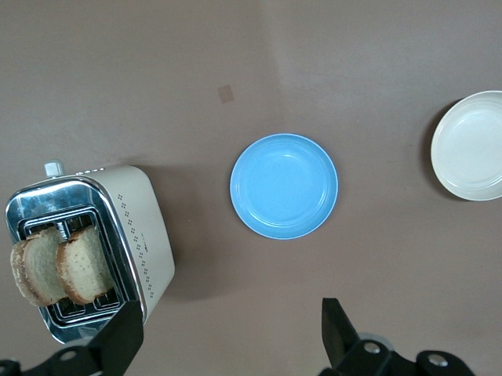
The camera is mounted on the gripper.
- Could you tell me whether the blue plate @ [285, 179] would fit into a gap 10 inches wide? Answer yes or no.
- yes
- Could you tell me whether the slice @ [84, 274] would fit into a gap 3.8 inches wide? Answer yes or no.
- yes
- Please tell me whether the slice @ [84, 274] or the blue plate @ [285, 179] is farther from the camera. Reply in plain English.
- The blue plate is further away.
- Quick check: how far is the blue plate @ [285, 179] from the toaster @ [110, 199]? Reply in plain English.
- 11.9 inches
